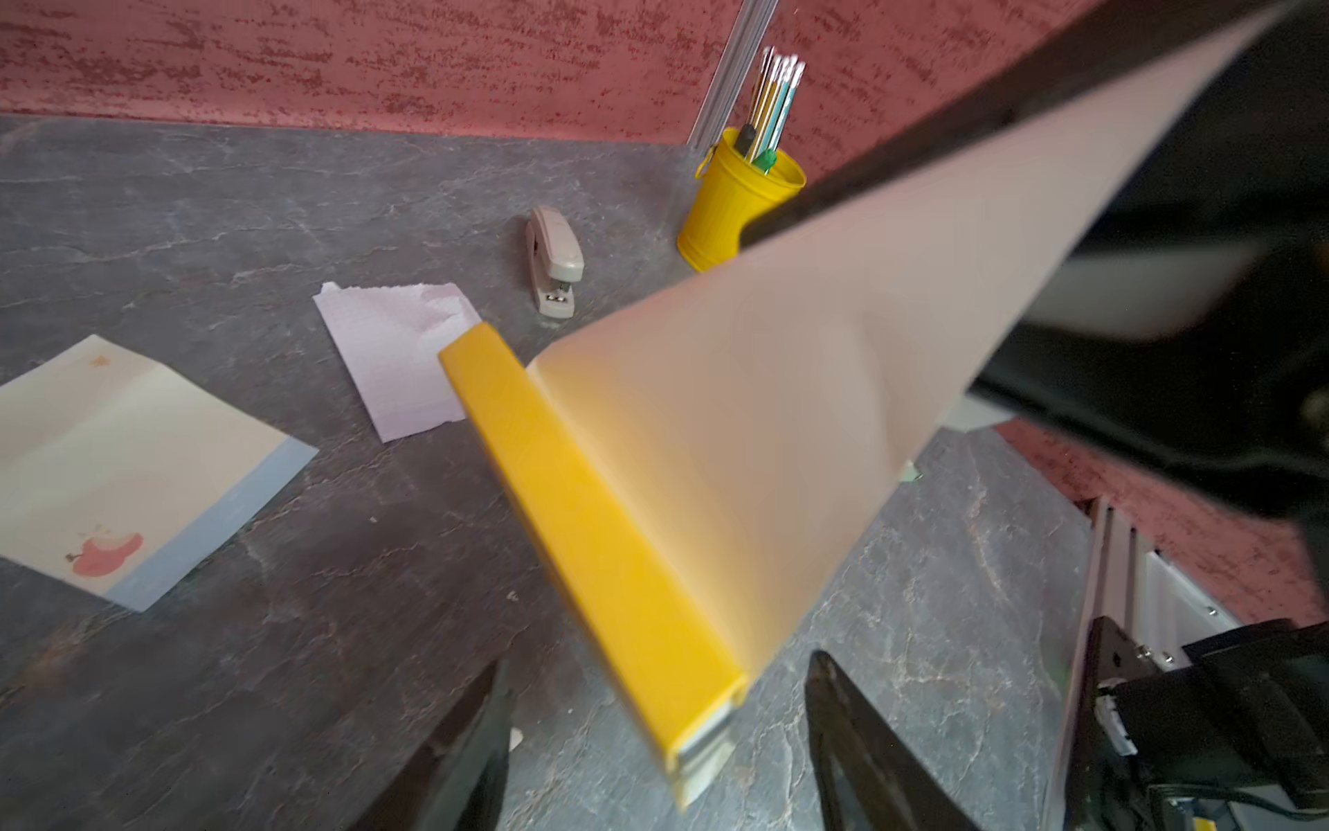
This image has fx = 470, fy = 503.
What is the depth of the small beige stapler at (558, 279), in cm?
39.1
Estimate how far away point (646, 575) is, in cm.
7.4
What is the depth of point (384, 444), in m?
0.266
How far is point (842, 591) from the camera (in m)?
0.331
